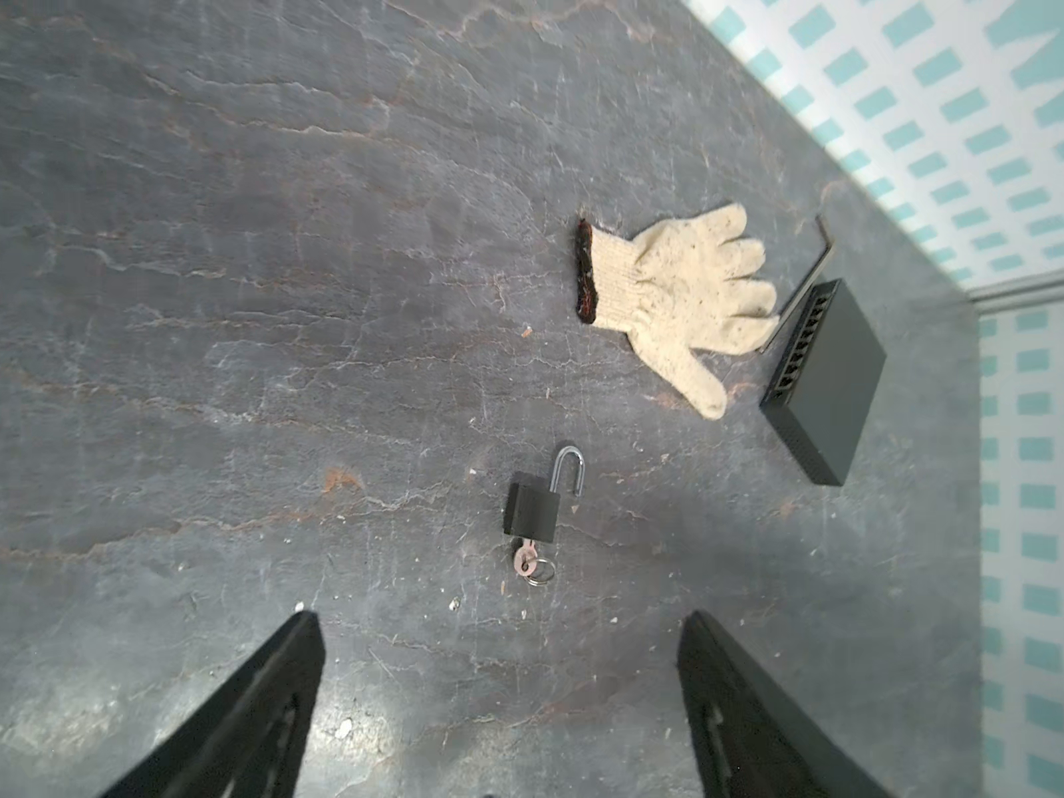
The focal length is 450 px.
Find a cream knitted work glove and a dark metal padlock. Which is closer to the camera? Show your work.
Cream knitted work glove: at (664, 289), depth ≈ 34.0 cm
Dark metal padlock: at (531, 513), depth ≈ 26.3 cm
Depths: 26.3 < 34.0
Answer: dark metal padlock
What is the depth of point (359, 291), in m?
0.242
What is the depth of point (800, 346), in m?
0.412
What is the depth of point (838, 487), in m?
0.438
